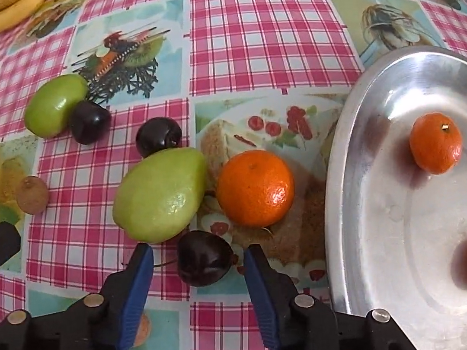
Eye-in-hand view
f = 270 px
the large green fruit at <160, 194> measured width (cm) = 3.8
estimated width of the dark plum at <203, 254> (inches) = 1.1
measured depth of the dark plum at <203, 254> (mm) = 119
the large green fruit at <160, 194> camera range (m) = 0.119
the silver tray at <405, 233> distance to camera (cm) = 11.4
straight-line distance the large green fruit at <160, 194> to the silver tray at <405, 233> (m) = 0.138
